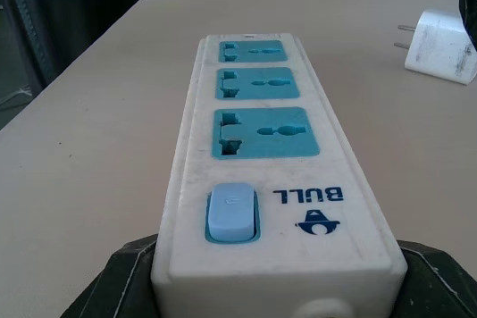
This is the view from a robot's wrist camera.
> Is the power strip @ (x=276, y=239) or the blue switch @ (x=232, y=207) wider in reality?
the power strip
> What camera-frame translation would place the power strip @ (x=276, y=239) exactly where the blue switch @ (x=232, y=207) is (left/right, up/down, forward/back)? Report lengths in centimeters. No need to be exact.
1 centimeter to the left / 1 centimeter up / 0 centimeters forward
